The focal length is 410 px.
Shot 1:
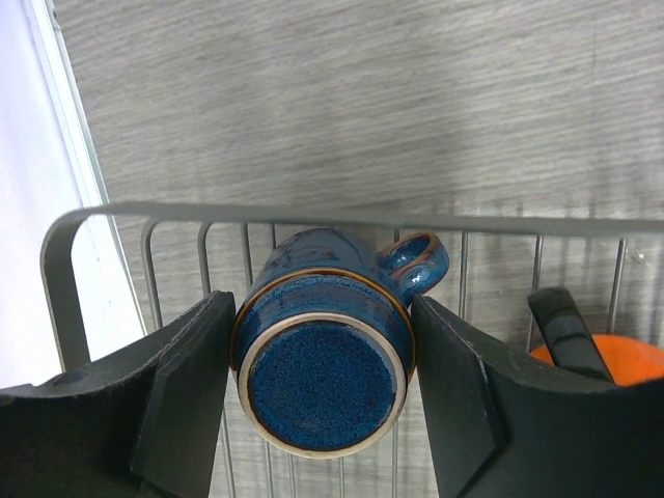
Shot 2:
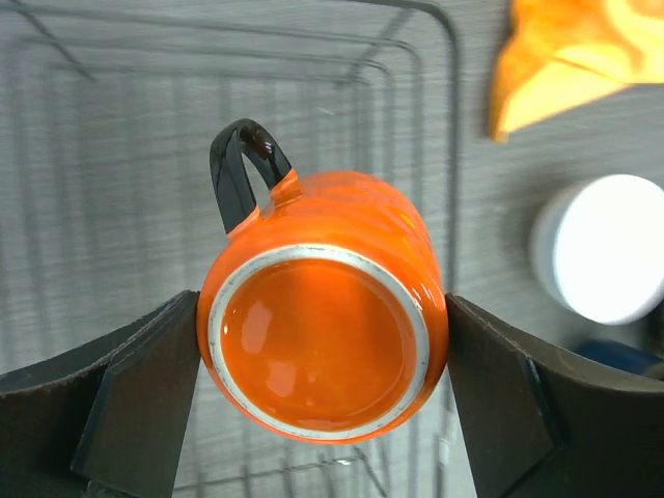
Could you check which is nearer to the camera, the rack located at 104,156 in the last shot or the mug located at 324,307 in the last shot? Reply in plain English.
Between the rack located at 104,156 in the last shot and the mug located at 324,307 in the last shot, the one more in the foreground is the mug.

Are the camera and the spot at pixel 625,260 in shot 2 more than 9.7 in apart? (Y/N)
Y

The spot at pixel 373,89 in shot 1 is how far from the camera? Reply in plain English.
Seen from the camera, the spot at pixel 373,89 in shot 1 lies at a depth of 7.6 in.

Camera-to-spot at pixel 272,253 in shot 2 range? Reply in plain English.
The distance from the camera to the spot at pixel 272,253 in shot 2 is 4.6 in.

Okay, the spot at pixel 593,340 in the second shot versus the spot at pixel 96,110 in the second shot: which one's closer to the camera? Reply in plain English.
Of the spot at pixel 593,340 in the second shot and the spot at pixel 96,110 in the second shot, the shallower in depth is the spot at pixel 96,110 in the second shot.

